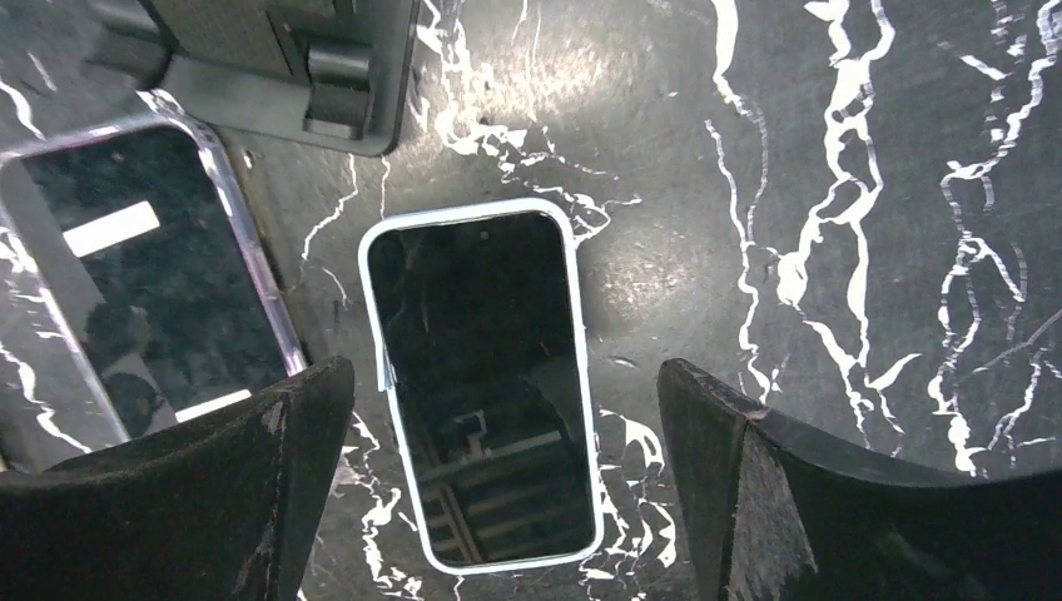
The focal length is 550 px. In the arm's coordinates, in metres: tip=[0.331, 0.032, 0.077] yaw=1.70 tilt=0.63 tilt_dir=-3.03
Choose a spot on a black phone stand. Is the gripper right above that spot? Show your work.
Black phone stand: at (286, 69)
Spot straight below the gripper: (506, 319)
Error right in the picture ≈ -0.056 m
Error up in the picture ≈ 0.080 m
Picture right, in the arm's axes = (cos(yaw), sin(yaw)) = (cos(1.70), sin(1.70)) = (-0.129, 0.992)
Picture up, in the arm's axes = (-sin(yaw), cos(yaw)) = (-0.992, -0.129)
Move = error right · picture right + error up · picture up = -0.056 · (-0.129, 0.992) + 0.080 · (-0.992, -0.129) = (-0.072, -0.066) m
Target = tip + move = (0.331, 0.032) + (-0.072, -0.066) = (0.259, -0.034) m
Length of the move = √((-0.072)² + (-0.066)²) = 0.098 m
Lined up (within 0.02 m)? 0.098 ≥ 0.02, so no
